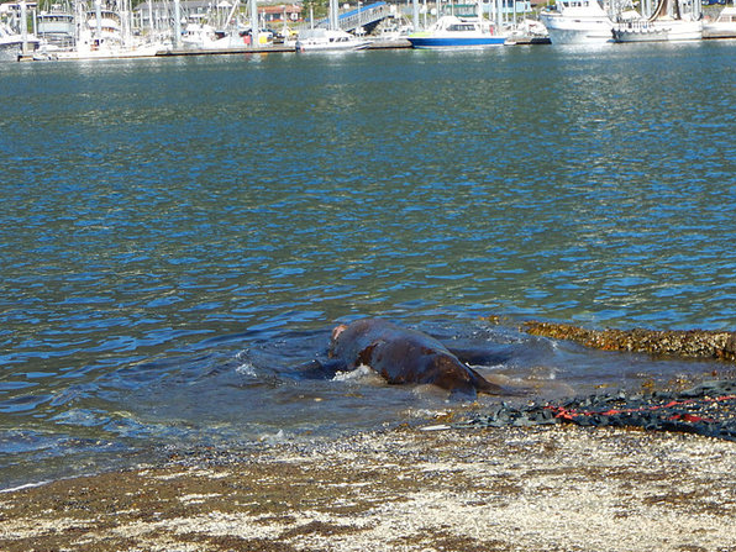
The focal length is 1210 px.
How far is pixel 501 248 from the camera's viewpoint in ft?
67.1

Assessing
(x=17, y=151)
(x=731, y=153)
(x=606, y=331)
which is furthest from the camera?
(x=17, y=151)

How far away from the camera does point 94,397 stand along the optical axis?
41.0 feet

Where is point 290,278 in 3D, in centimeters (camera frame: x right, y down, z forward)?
(-120, 4, 1882)

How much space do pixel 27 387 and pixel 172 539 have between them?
20.5ft

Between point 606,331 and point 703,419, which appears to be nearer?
point 703,419

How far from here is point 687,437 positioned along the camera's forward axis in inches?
359

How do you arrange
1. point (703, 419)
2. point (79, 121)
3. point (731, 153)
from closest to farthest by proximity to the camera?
point (703, 419) < point (731, 153) < point (79, 121)

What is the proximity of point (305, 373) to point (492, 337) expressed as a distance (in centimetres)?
237

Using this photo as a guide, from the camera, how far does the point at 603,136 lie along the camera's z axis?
129ft

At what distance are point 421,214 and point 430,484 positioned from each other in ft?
55.4

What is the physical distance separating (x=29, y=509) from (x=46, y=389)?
4608mm

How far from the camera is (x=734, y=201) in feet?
79.3

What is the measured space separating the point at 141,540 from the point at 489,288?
10.5 m

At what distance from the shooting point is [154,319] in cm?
1624

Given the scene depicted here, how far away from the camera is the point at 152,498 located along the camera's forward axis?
8473mm

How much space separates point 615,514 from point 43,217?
21.1 metres

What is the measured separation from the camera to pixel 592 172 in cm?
3060

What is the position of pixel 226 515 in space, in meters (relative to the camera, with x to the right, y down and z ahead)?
(-0.92, 1.55, 7.82)

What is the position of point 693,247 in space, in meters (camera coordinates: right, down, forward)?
(5.31, -0.47, 19.53)

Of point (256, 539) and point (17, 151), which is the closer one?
point (256, 539)

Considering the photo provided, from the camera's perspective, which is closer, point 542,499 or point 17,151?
point 542,499

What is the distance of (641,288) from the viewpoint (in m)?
16.8
